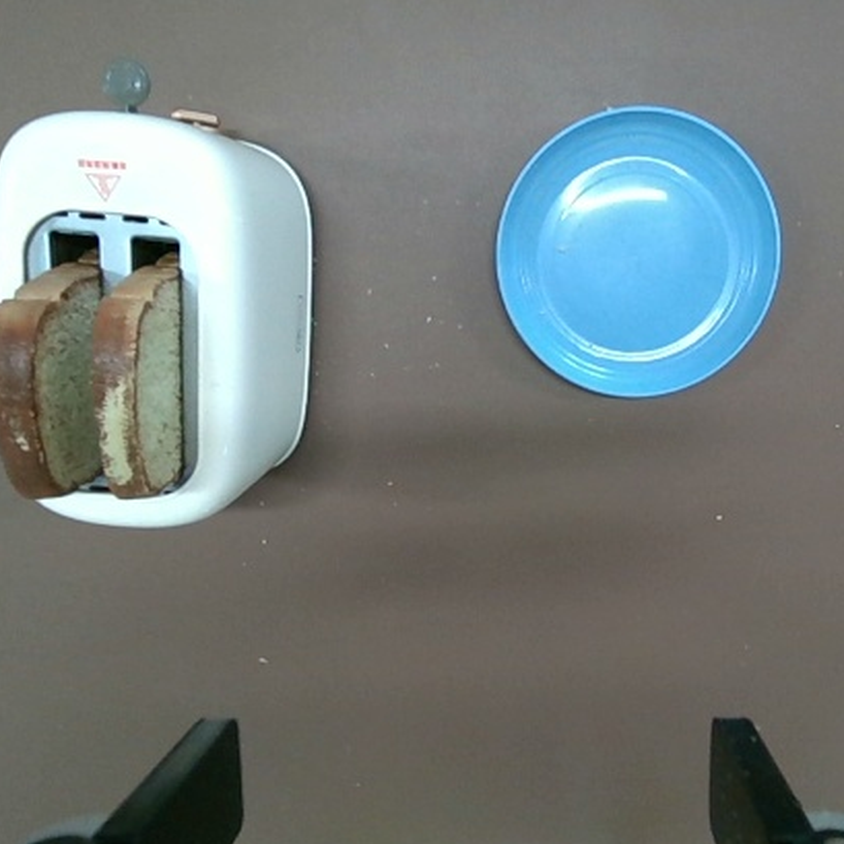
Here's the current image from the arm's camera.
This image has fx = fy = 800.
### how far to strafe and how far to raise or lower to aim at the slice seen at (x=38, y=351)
left: 210 mm, then up: 82 mm

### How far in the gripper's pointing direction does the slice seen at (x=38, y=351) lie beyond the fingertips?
199 mm

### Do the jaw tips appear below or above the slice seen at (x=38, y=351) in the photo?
below

